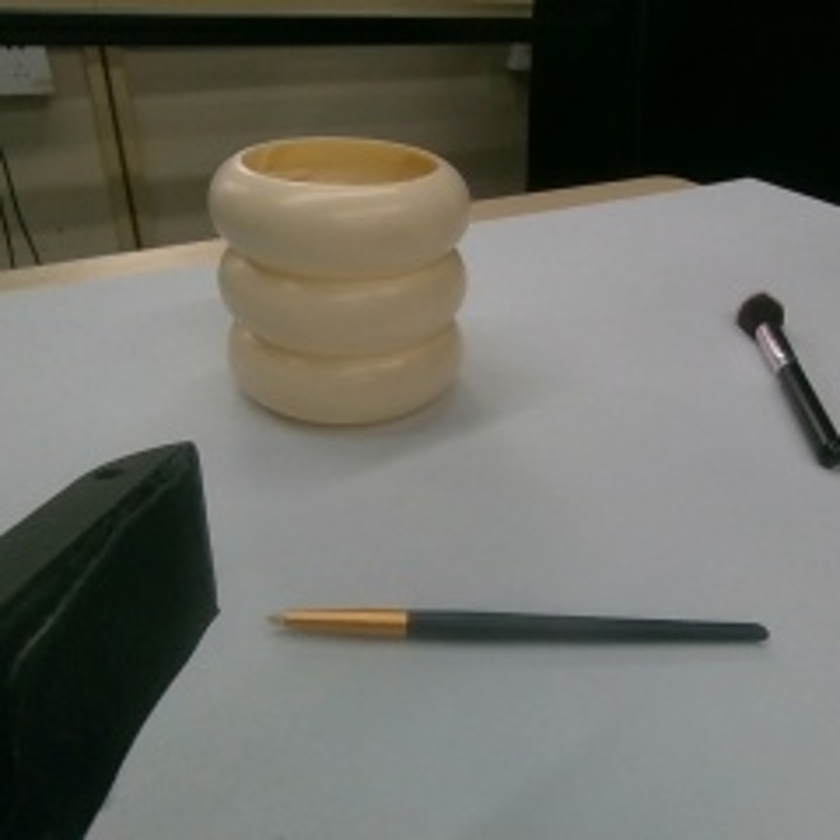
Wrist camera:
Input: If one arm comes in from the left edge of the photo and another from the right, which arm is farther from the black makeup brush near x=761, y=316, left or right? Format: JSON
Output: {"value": "left"}
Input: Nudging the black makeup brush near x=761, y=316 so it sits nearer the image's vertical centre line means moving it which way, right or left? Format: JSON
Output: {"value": "left"}
